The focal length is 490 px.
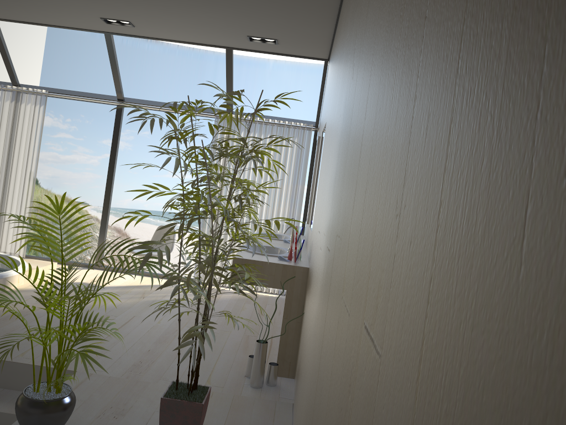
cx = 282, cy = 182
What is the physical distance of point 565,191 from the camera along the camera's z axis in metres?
0.26

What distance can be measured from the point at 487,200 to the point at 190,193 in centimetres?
203

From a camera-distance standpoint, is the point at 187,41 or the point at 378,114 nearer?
the point at 378,114

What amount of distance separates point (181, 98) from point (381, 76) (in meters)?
15.8

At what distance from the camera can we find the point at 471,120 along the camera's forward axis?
0.42m

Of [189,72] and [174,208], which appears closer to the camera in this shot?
[174,208]

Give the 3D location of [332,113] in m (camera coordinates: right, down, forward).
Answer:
(0.30, -0.42, 2.96)

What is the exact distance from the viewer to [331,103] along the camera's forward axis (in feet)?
10.8

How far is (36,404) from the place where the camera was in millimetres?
2188

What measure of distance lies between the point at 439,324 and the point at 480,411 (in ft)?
0.37

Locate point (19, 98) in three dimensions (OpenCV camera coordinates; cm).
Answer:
(-326, -104, 604)

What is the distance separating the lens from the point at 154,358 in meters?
3.42

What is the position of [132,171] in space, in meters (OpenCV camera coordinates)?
(-4.88, -0.38, 15.86)

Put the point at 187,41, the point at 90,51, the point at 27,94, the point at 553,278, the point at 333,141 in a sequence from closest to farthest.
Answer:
the point at 553,278 < the point at 333,141 < the point at 187,41 < the point at 27,94 < the point at 90,51

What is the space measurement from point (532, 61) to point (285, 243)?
4404 mm

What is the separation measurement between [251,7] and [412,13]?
11.7ft

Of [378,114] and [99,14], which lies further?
[99,14]

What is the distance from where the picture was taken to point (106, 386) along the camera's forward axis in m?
2.88

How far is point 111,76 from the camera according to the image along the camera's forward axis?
50.8 feet

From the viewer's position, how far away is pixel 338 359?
110cm

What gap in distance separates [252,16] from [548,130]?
4283 mm

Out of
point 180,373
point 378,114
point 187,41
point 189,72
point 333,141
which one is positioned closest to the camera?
point 378,114

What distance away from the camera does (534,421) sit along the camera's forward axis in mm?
256
